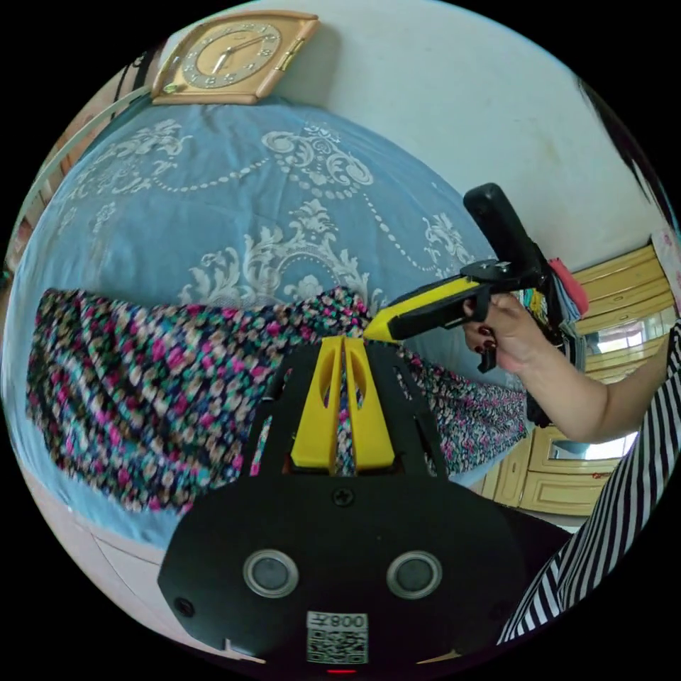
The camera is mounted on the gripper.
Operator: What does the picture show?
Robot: A fisheye view shows a person using black and yellow hand-held grippers over a floral-patterned cloth on a bed, with a clock and wooden furniture in the background.
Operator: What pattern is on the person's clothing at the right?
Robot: It has black and white stripes.
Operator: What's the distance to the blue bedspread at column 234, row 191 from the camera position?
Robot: 192 mm
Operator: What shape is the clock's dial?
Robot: Round or oval
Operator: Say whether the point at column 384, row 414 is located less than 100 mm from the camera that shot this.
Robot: yep
